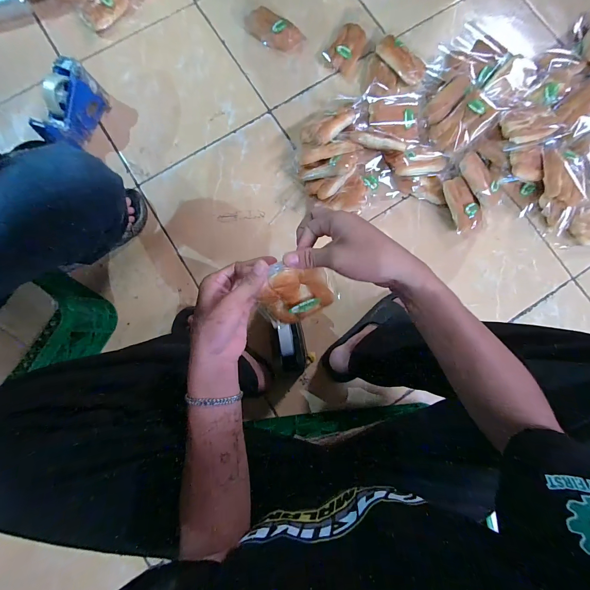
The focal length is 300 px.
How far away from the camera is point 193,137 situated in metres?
0.79

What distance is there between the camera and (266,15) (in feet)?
2.67

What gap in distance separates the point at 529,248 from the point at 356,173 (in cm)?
48.9

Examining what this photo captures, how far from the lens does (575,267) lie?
2.458ft

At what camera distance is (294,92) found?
0.81 meters

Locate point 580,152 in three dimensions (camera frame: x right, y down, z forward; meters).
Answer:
(0.704, -0.352, 0.728)

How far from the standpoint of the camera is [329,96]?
0.80 m

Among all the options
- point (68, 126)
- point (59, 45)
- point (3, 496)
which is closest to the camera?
point (3, 496)

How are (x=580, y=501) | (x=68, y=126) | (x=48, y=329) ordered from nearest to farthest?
(x=580, y=501) → (x=48, y=329) → (x=68, y=126)

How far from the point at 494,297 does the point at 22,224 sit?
103.0cm

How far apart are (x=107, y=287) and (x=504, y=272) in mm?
1008

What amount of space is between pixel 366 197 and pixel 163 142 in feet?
1.82

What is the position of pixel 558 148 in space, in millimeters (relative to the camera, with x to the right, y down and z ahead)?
(649, -361, 726)

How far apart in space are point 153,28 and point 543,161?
1106 millimetres

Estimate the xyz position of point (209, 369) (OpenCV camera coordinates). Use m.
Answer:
(-0.092, 0.080, 0.316)

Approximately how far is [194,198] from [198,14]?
55.3 cm

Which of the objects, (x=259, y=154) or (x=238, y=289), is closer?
(x=238, y=289)

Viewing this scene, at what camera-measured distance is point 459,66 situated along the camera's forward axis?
0.75 m

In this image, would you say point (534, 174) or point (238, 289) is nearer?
point (238, 289)

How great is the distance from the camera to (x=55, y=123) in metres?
0.72

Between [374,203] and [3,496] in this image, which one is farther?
[374,203]

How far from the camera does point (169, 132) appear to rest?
0.79 m

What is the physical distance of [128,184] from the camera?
76.0 centimetres
